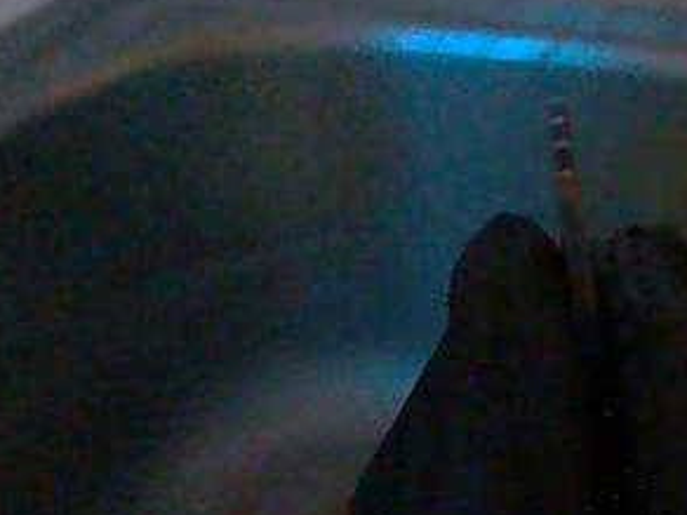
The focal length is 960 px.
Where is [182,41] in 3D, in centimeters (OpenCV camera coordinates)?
(-5.5, -7.5, 33.5)

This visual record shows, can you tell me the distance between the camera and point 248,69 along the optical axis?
0.329 meters

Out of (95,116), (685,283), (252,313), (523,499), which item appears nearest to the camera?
(523,499)

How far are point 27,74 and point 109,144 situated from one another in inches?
1.33

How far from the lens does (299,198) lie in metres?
0.348

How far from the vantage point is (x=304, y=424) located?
0.386 meters

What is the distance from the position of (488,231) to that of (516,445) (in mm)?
33

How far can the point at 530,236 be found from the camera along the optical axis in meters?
0.091

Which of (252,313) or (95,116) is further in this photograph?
(252,313)

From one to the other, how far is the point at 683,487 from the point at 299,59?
284 mm

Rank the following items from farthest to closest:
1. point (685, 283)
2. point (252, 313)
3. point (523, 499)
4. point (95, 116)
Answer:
point (252, 313)
point (95, 116)
point (685, 283)
point (523, 499)

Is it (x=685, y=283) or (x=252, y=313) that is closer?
(x=685, y=283)

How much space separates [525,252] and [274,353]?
11.58 inches

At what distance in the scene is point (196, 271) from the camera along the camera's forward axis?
0.346 m

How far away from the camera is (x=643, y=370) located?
7.1 cm

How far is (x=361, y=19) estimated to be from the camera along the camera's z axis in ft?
1.115

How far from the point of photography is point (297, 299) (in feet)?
1.205

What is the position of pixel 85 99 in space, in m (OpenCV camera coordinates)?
(-0.079, -0.049, 0.309)

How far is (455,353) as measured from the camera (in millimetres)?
75

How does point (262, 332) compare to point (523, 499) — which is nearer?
point (523, 499)

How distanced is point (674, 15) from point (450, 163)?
0.099 m

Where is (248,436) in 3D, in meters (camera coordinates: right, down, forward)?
(-0.035, 0.069, 0.382)

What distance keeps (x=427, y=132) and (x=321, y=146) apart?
38 mm
